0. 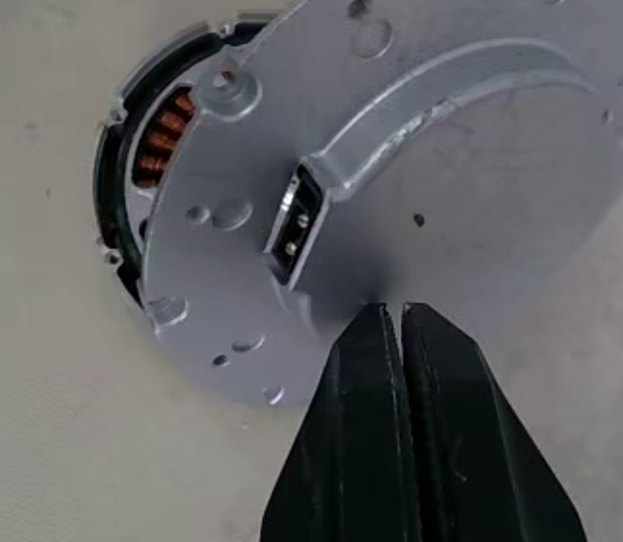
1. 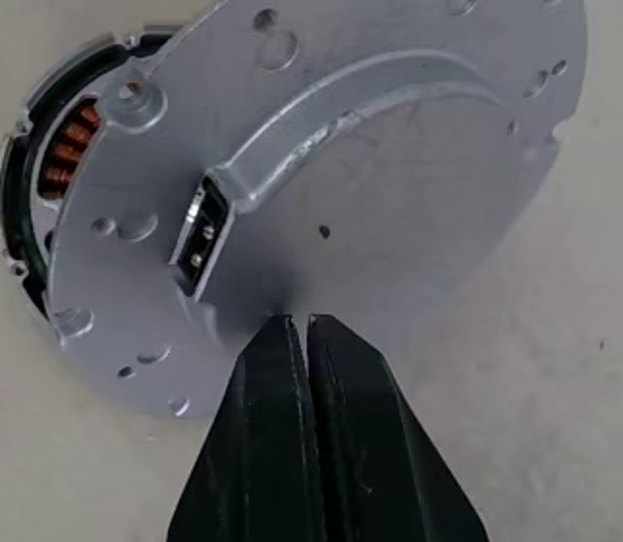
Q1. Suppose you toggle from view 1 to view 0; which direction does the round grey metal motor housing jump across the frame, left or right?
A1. right

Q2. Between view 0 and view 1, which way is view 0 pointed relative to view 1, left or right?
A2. left

